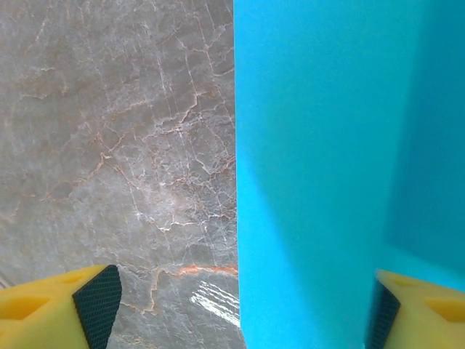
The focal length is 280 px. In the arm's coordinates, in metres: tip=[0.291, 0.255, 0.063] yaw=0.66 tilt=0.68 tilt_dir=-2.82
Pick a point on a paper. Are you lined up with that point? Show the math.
Paper: pixel (327, 167)
Spot straight below the gripper: (296, 230)
Gap right in the image ≈ 0.013 m
Gap up in the image ≈ 0.031 m
Image right, in the arm's axes = (cos(yaw), sin(yaw)) = (cos(0.66), sin(0.66)) = (0.790, 0.613)
Image up, in the arm's axes = (-sin(yaw), cos(yaw)) = (-0.613, 0.790)
Move = gap right × image right + gap up × image up = 0.013 × (0.790, 0.613) + 0.031 × (-0.613, 0.790) = (-0.009, 0.032) m
New position = tip + move = (0.291, 0.255) + (-0.009, 0.032) = (0.282, 0.287) m
Length of the move = √((-0.009)² + 0.032²) = 0.033 m
Lined up (within 0.02 m)? 0.033 ≥ 0.02, so no
